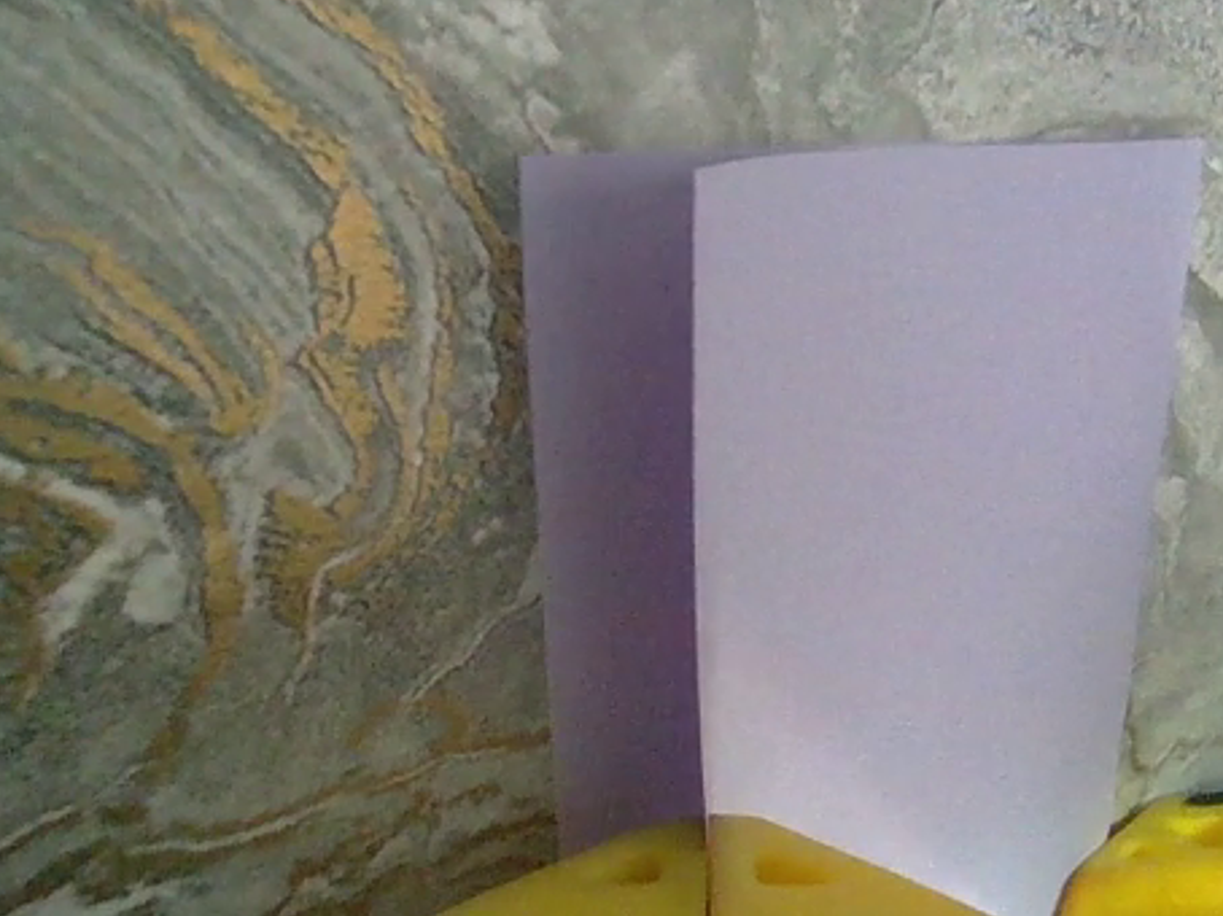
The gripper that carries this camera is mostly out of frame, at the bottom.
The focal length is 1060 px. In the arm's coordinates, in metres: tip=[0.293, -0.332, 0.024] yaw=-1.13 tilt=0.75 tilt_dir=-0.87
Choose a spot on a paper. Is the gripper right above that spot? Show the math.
Paper: at (917, 445)
Where the gripper would land: (647, 841)
Offset right in the picture ~ 0.031 m
Offset up in the picture ~ 0.034 m
Picture right, in the arm's axes = (cos(yaw), sin(yaw)) = (cos(-1.13), sin(-1.13)) = (0.427, -0.904)
Picture up, in the arm's axes = (-sin(yaw), cos(yaw)) = (0.904, 0.427)
Move = offset right * picture right + offset up * picture up = 0.031 * (0.427, -0.904) + 0.034 * (0.904, 0.427) = (0.044, -0.014) m
New position = tip + move = (0.293, -0.332) + (0.044, -0.014) = (0.337, -0.346) m
Length of the move = sqrt(0.044**2 + (-0.014)**2) = 0.046 m
Lined up (within 0.02 m)? 0.046 >= 0.02, so no
